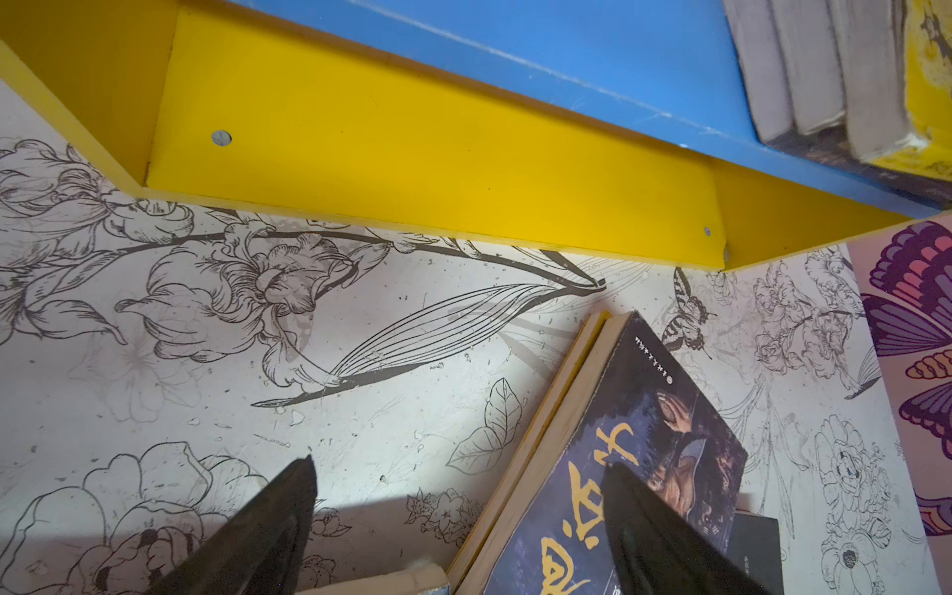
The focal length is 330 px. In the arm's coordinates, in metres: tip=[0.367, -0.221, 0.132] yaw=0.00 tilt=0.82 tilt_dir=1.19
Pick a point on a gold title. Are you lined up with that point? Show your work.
Gold title: at (586, 500)
Where the gripper would land if lowered straight down: (378, 437)
Offset right in the picture ≈ 0.116 m
Offset up in the picture ≈ -0.034 m
Picture right, in the arm's axes = (cos(yaw), sin(yaw)) = (cos(0.00), sin(0.00)) = (1.000, 0.000)
Picture up, in the arm's axes = (-sin(yaw), cos(yaw)) = (0.000, 1.000)
Move = offset right · picture right + offset up · picture up = 0.116 · (1.000, 0.000) + (-0.034) · (0.000, 1.000) = (0.116, -0.034) m
Goal = tip + move = (0.367, -0.221) + (0.116, -0.034) = (0.483, -0.255) m
Distance to move = √(0.116² + (-0.034)²) = 0.121 m
Lined up (within 0.02 m)? 0.121 ≥ 0.02, so no
